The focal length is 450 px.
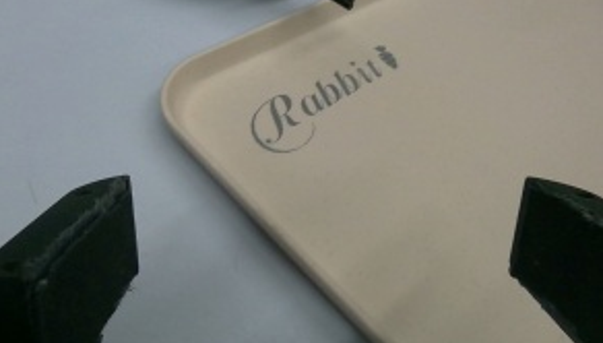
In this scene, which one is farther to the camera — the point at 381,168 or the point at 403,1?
the point at 403,1

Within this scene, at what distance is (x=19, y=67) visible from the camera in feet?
0.710

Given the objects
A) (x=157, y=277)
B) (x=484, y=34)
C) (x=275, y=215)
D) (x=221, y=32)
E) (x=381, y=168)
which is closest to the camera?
(x=157, y=277)

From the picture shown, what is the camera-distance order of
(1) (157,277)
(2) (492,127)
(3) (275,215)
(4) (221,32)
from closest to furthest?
(1) (157,277)
(3) (275,215)
(2) (492,127)
(4) (221,32)

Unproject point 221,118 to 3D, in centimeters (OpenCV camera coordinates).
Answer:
(-3.7, -2.4, 20.5)

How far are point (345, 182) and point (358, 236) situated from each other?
0.086 feet

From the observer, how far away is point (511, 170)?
0.669 feet

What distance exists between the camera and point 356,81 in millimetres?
233

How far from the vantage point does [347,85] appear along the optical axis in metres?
0.230

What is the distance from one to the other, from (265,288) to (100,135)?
0.335ft

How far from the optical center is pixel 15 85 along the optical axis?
0.208m

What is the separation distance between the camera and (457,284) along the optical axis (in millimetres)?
165

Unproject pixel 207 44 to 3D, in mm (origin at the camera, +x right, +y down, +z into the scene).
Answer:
(-52, -70, 243)

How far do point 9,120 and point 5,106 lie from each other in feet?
0.034

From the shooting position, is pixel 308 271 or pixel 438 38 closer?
pixel 308 271

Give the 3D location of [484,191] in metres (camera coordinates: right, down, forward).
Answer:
(0.078, 0.008, 0.195)

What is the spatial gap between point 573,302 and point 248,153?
0.449ft

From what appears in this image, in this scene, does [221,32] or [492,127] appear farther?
[221,32]

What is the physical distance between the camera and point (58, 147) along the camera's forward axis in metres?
0.187

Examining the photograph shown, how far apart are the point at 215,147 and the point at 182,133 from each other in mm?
16

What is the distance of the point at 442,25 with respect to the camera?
0.275 meters

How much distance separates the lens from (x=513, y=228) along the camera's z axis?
0.184m

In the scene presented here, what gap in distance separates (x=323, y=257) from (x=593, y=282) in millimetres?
98
